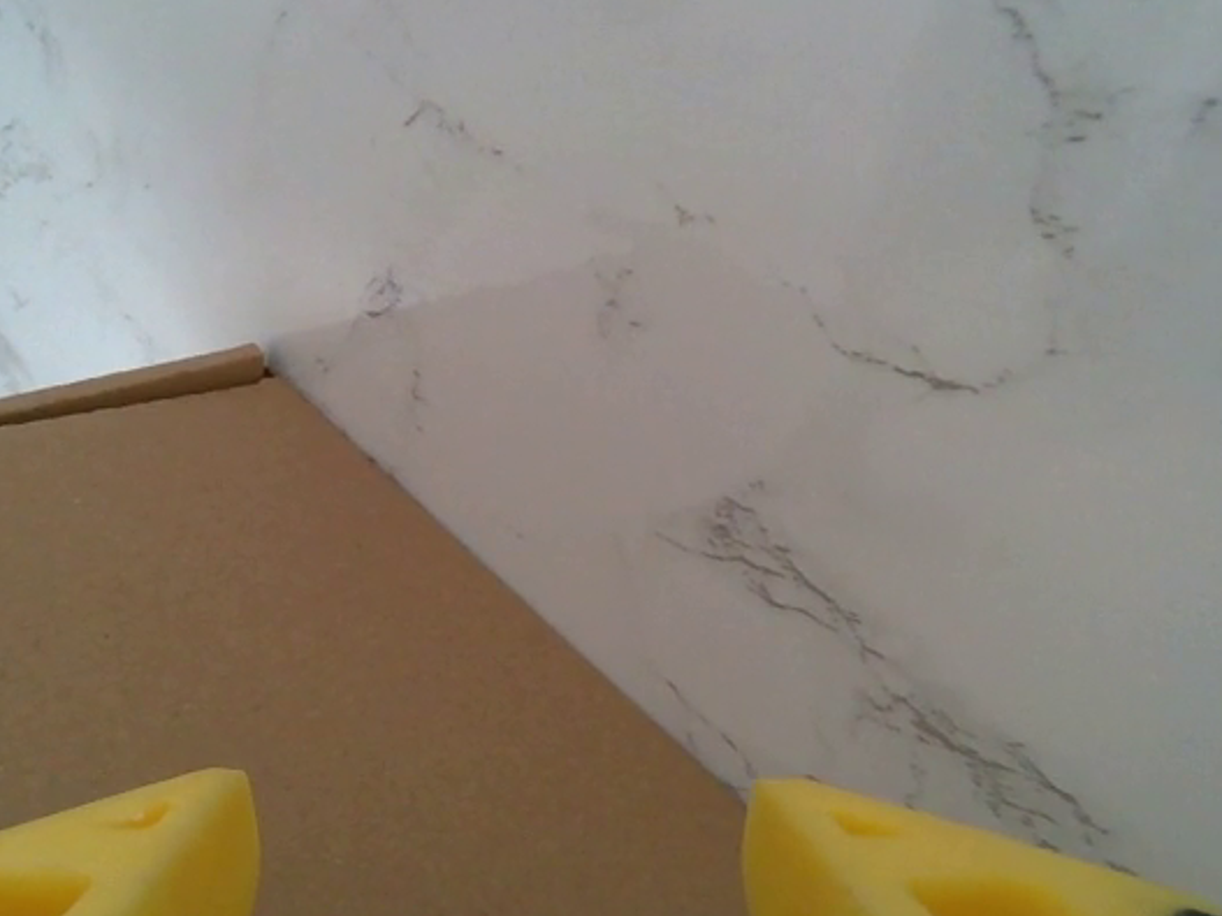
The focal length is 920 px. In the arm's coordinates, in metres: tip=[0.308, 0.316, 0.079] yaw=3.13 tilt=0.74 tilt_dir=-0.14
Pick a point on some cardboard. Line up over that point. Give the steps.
Cardboard: pixel (40, 604)
Where the gripper would land: (800, 592)
Offset right in the image: about -0.091 m
Offset up in the image: about -0.004 m
Image right, in the arm's axes = (cos(yaw), sin(yaw)) = (cos(3.13), sin(3.13)) = (-1.000, 0.012)
Image up, in the arm's axes = (-sin(yaw), cos(yaw)) = (-0.012, -1.000)
Move = offset right * image right + offset up * image up = -0.091 * (-1.000, 0.012) + (-0.004) * (-0.012, -1.000) = (0.091, 0.003) m
Target = tip + move = (0.308, 0.316) + (0.091, 0.003) = (0.399, 0.319) m
Length of the move = sqrt(0.091^2 + 0.003^2) = 0.091 m
Lined up before moving (within 0.02 m)? 0.091 >= 0.02, so no
